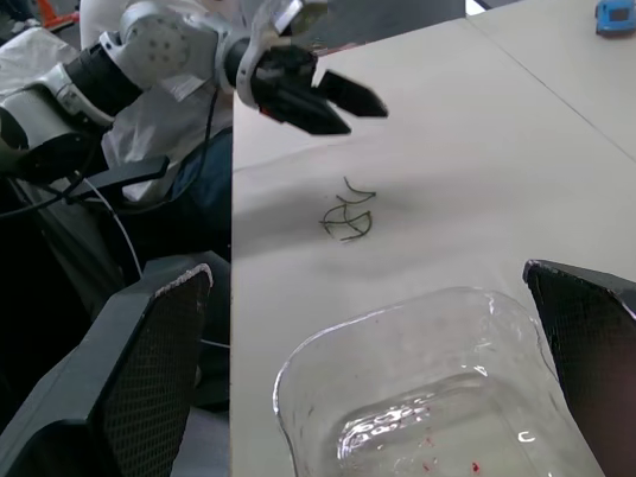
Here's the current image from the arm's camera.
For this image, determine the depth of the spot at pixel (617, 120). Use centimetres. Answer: 45.9 centimetres
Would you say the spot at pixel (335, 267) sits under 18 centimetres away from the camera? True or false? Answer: False
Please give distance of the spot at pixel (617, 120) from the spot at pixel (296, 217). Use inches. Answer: 13.3 inches
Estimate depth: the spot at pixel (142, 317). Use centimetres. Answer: 7.1 centimetres
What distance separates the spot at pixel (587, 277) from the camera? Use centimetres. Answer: 8.2 centimetres
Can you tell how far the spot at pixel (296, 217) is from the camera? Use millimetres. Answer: 479 millimetres
